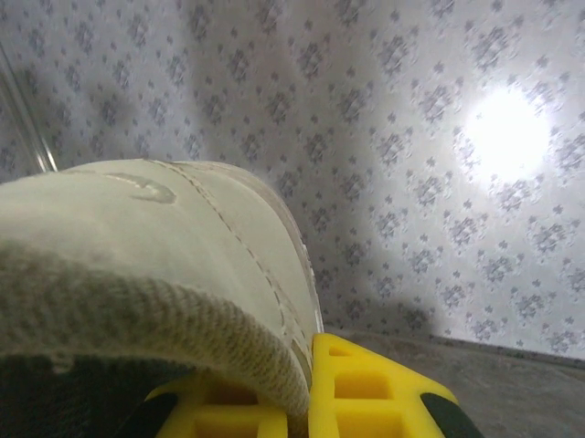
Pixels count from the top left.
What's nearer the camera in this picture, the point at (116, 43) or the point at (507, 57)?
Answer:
the point at (507, 57)
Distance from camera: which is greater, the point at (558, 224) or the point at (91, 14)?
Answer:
the point at (91, 14)
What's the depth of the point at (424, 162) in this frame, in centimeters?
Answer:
~52.9 cm
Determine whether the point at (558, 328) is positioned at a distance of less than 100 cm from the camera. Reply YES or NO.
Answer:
YES
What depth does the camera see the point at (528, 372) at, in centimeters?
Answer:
~57.9 cm
